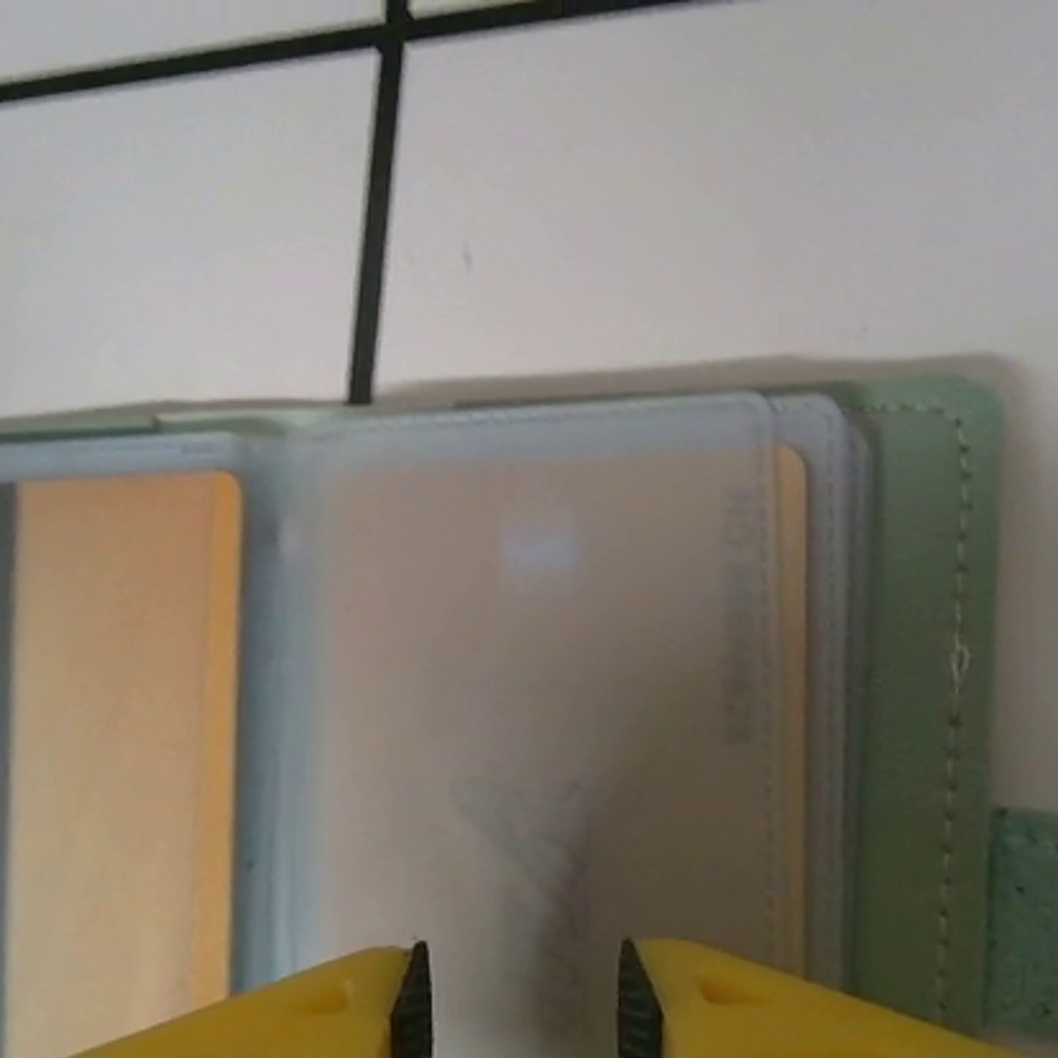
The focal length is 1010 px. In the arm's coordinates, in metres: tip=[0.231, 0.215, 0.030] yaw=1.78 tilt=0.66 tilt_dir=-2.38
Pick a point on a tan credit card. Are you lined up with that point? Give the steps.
Tan credit card: pixel (123, 742)
Going straight down, the gripper lands at: (577, 959)
Error right in the image ≈ -0.059 m
Error up in the image ≈ 0.023 m
Image right, in the arm's axes = (cos(yaw), sin(yaw)) = (cos(1.78), sin(1.78)) = (-0.208, 0.978)
Image up, in the arm's axes = (-sin(yaw), cos(yaw)) = (-0.978, -0.208)
Move = error right × image right + error up × image up = -0.059 × (-0.208, 0.978) + 0.023 × (-0.978, -0.208) = (-0.010, -0.062) m
Target = tip + move = (0.231, 0.215) + (-0.010, -0.062) = (0.221, 0.153) m
Distance to move = √((-0.010)² + (-0.062)²) = 0.063 m
Lined up (within 0.02 m)? 0.063 ≥ 0.02, so no
